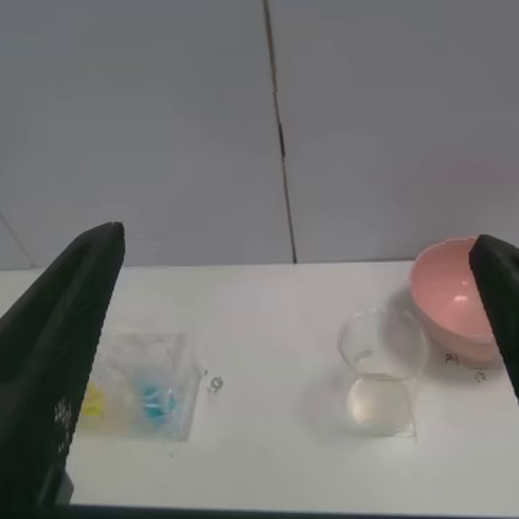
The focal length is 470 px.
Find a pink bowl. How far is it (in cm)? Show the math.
Location: (444, 293)
Edges: (438, 244), (463, 359)
Apparent span = sqrt((463 - 438)^2 + (359 - 244)^2) = 118 px
Actual span ≈ 13.2 cm
Distance from the camera = focal length * actual span / apparent span = 470 * 13.2 / 118 = 52.6 cm
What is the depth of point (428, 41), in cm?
43.1
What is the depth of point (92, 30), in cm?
45.7
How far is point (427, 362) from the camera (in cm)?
51.3
